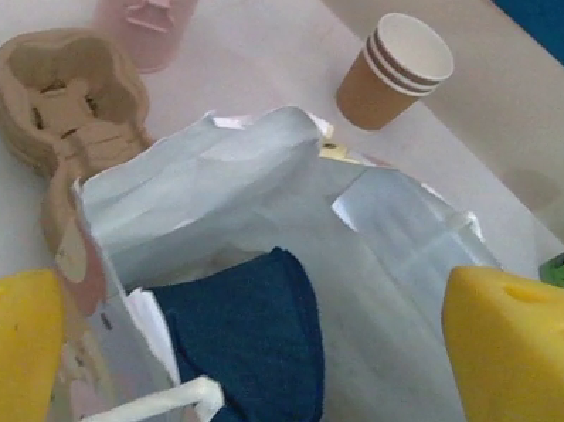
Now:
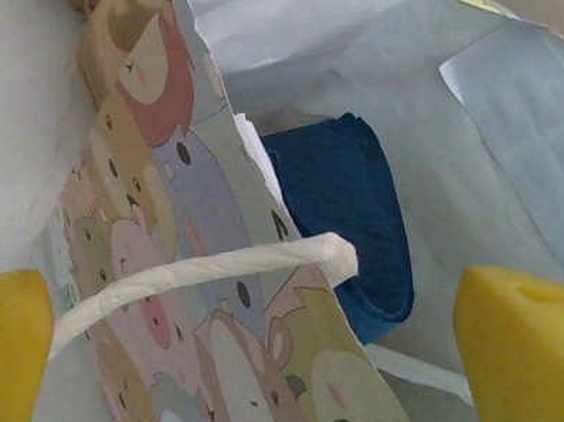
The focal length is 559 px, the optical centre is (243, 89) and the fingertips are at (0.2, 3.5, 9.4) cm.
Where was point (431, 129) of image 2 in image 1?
[341, 254]
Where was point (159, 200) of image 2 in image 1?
[97, 360]
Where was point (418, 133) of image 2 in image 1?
[334, 259]
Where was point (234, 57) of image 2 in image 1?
[152, 227]
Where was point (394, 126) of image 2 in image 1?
[315, 255]
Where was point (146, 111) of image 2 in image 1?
[77, 288]
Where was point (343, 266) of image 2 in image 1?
[212, 403]
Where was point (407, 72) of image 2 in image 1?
[313, 209]
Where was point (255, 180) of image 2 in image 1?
[143, 346]
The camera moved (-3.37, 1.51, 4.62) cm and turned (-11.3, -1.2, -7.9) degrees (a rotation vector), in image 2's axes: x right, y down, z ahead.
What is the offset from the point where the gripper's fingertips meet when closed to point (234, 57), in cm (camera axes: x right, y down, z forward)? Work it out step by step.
In image 1: (152, 227)
Lens distortion: small
Without the rotation = (152, 227) rotated by (11.3, 1.2, 7.9) degrees = (156, 102)
Disparity in x = 156 - 234 = -78 px
Pixels from centre = 156 - 243 = -87 px
Depth = (focal length × move right - pixels from centre × move ahead) / disparity = (559 × (-3.37) - (-87) × 4.62) / (-78) = (-1883.83 - (-401.94)) / (-78) = -1481.89 / (-78) = 19.0 cm
Right of the camera = (x - centre x) × depth / focal length = (234 - 243) × 19.0 / 559 = -0.3 cm
Down from the camera = (y - centre y) × depth / focal length = (57 - 89) × 19.0 / 559 = -1.1 cm
Offset = (right, down, depth) - fingertips = (-0.3, -1.1, 19.0) - (0.2, 3.5, 9.4) = (-0.5, -4.6, 9.6) cm
If I closed now, would that point be between the fingertips? no
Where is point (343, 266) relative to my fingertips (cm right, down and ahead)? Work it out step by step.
In image 1: (212, 403)
Lens distortion: small
Without the rotation = (212, 403) rotated by (11.3, 1.2, 7.9) degrees = (194, 265)
Disparity in x = 194 - 343 = -149 px
Pixels from centre = 194 - 243 = -49 px
Depth = (focal length × move right - pixels from centre × move ahead) / disparity = (559 × (-3.37) - (-49) × 4.62) / (-149) = (-1883.83 - (-226.38)) / (-149) = -1657.45 / (-149) = 11.1 cm
Right of the camera = (x - centre x) × depth / focal length = (343 - 243) × 11.1 / 559 = 2.0 cm
Down from the camera = (y - centre y) × depth / focal length = (266 - 89) × 11.1 / 559 = 3.5 cm
Offset = (right, down, depth) - fingertips = (2.0, 3.5, 11.1) - (0.2, 3.5, 9.4) = (1.8, 0.0, 1.7) cm
If I closed now, would that point be between the fingertips? no
